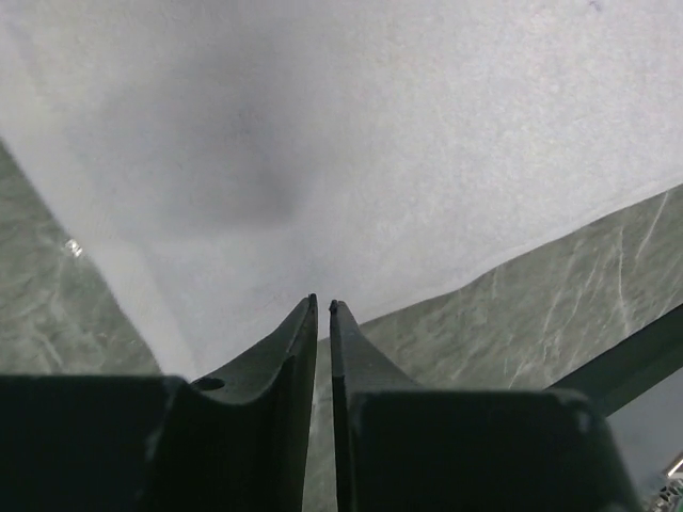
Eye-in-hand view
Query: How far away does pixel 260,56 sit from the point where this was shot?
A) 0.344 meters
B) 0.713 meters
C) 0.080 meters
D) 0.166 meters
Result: D
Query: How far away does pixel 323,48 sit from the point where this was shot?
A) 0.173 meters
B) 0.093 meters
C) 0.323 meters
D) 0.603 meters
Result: A
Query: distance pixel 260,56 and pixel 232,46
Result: 0.012 meters
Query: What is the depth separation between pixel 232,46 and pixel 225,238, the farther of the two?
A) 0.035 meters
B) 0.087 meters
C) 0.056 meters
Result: A
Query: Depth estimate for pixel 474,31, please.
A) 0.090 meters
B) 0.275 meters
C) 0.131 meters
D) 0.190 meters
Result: D
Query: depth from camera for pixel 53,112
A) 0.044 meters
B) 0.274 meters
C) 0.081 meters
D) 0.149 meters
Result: D
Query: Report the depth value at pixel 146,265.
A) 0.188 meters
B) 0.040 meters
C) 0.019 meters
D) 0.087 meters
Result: A
